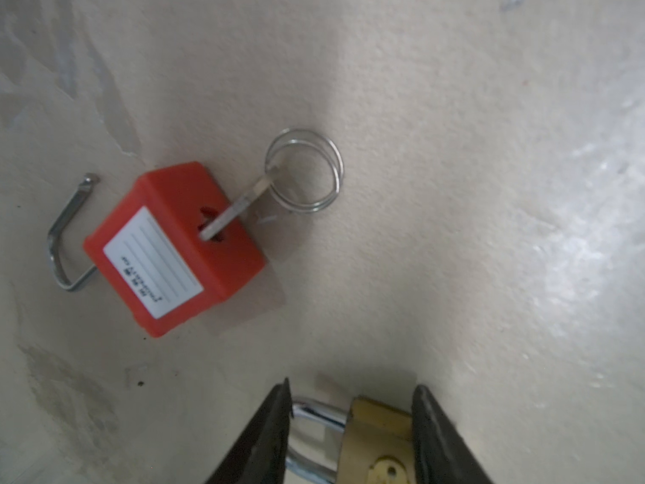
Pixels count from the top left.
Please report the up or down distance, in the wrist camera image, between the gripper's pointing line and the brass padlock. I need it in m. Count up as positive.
-0.02

